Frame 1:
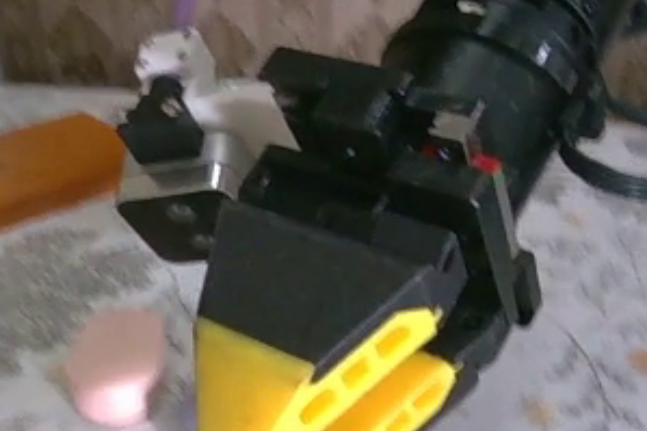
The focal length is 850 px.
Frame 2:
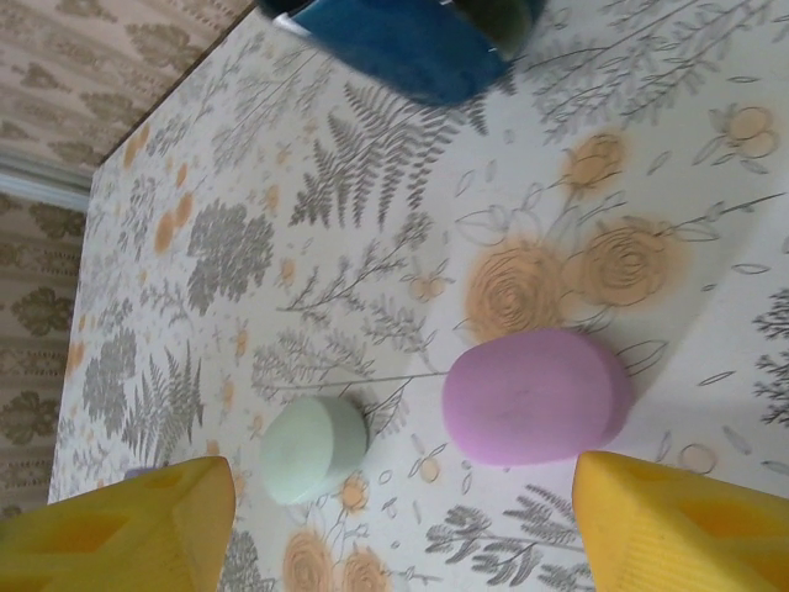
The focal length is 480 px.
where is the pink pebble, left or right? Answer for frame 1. Left
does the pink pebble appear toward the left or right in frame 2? Right
